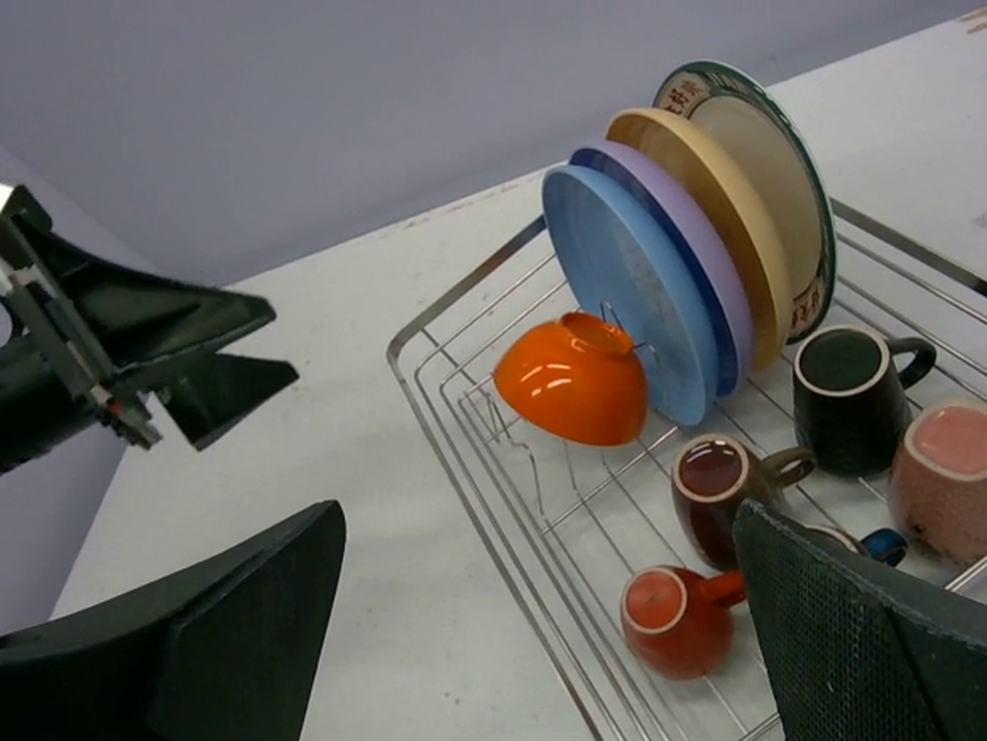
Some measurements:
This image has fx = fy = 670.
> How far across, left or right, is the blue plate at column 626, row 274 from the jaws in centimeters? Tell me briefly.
6.4 centimeters right.
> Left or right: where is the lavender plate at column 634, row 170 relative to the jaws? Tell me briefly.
Right, that's it.
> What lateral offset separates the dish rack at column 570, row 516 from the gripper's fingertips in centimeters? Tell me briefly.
Probably 2.4 centimeters right.
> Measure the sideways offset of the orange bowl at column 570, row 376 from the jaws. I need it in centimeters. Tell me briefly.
Roughly 2.0 centimeters right.
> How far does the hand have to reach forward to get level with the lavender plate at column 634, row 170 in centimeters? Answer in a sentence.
The lavender plate at column 634, row 170 is 26.7 centimeters ahead.
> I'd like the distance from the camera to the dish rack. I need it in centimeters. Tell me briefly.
Around 51.9 centimeters.
